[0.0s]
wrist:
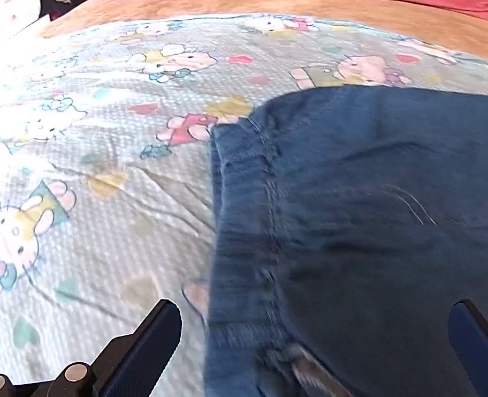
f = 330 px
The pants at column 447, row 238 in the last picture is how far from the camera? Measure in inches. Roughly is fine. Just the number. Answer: 7
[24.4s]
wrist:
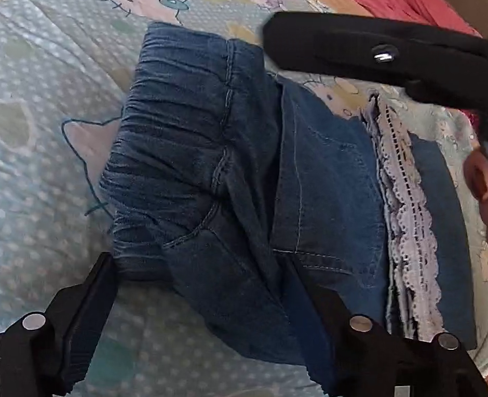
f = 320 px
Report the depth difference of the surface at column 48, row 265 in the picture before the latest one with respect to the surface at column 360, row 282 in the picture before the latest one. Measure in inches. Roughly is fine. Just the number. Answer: 2
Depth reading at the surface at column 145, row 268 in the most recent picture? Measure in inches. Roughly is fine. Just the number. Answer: 4
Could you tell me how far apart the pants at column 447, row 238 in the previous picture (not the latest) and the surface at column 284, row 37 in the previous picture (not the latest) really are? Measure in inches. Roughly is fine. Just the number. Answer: 14
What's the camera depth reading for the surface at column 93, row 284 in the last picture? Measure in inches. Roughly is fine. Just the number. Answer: 3
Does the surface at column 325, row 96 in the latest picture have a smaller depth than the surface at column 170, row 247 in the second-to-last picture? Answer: No.
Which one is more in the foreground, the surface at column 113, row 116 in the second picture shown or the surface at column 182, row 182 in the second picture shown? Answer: surface at column 182, row 182 in the second picture shown
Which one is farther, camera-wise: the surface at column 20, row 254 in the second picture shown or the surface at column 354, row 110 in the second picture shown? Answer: surface at column 354, row 110 in the second picture shown
